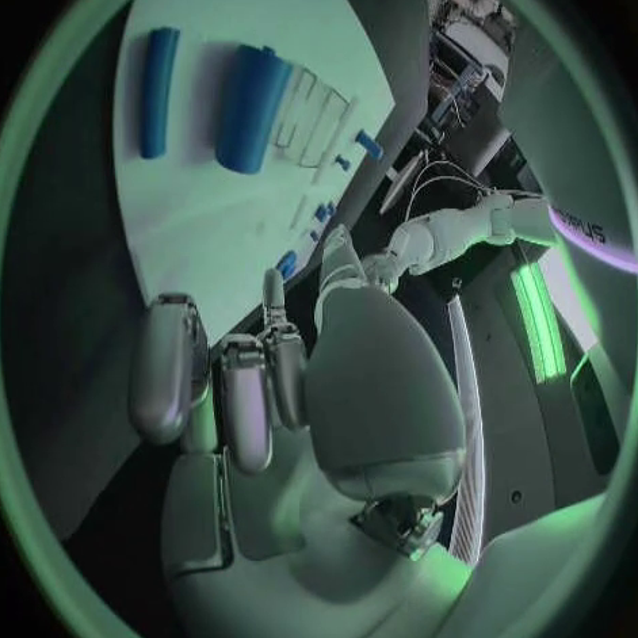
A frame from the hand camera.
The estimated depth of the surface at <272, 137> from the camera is 4.5 inches.
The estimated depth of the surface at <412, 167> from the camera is 51.7 inches.
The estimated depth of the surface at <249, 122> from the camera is 2.9 inches.
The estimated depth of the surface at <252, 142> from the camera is 3.2 inches.
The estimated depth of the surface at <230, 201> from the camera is 5.3 inches.
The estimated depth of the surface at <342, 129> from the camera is 7.1 inches.
